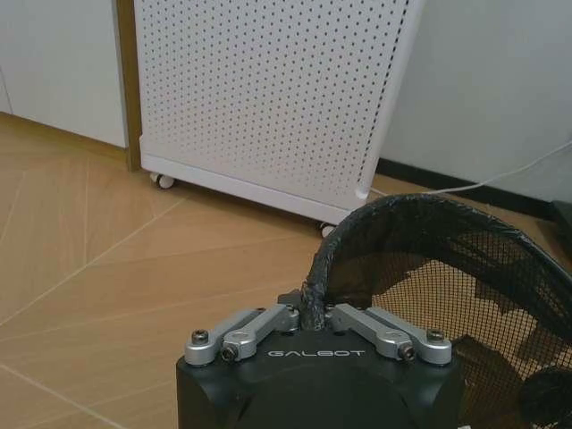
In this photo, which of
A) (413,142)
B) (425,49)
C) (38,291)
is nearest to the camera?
(38,291)

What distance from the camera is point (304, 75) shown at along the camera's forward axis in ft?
2.120

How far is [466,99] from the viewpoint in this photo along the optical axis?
3.346 feet

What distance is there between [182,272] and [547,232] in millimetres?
1015

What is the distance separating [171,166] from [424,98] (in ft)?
2.513

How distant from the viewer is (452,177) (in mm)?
1126

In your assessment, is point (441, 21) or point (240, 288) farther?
point (441, 21)

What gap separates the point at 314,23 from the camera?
23.70 inches

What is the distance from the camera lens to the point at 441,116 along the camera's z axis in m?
1.064

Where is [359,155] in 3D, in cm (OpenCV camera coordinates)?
(14.2, -12.3, 68.2)

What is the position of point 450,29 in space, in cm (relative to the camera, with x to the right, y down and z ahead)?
(45.0, -52.1, 95.9)

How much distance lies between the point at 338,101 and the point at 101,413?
598 millimetres

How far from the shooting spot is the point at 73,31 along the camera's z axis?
79.1cm

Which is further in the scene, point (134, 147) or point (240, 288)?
point (134, 147)

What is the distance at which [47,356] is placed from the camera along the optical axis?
1.571 feet

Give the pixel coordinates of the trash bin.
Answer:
(420, 259)

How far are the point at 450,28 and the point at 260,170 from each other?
68.6cm

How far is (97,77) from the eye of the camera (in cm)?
82.6
